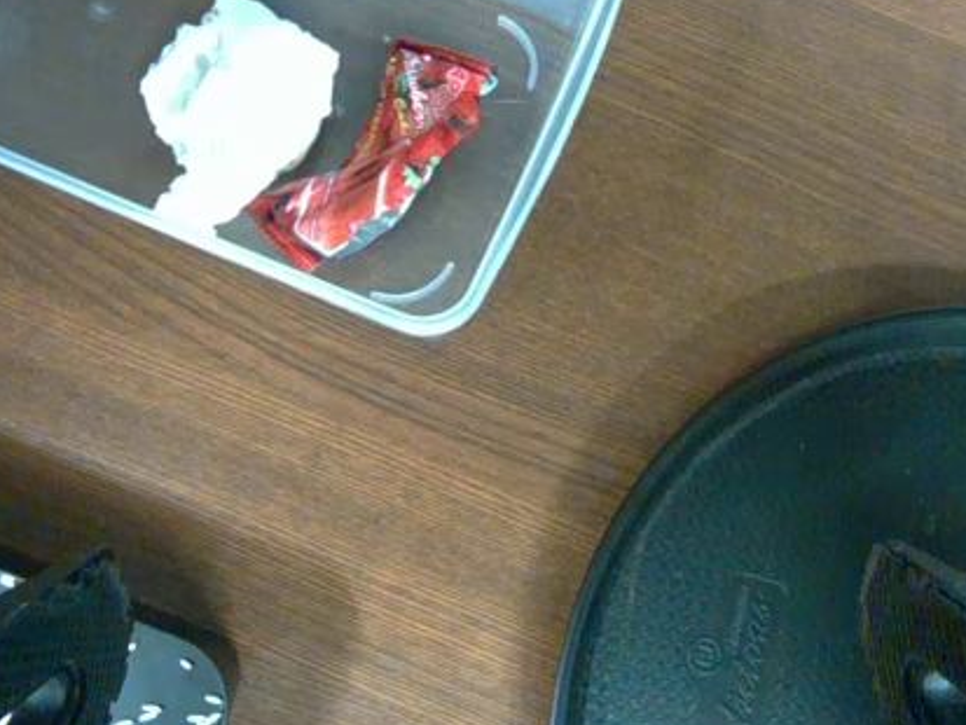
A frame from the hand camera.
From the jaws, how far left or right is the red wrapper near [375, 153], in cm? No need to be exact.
5 centimeters to the left, more or less.
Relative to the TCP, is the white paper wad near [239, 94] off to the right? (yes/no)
no
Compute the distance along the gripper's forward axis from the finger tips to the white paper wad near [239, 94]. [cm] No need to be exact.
I'd say 25 centimeters.
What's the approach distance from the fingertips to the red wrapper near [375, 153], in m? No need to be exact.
0.23 meters ahead.
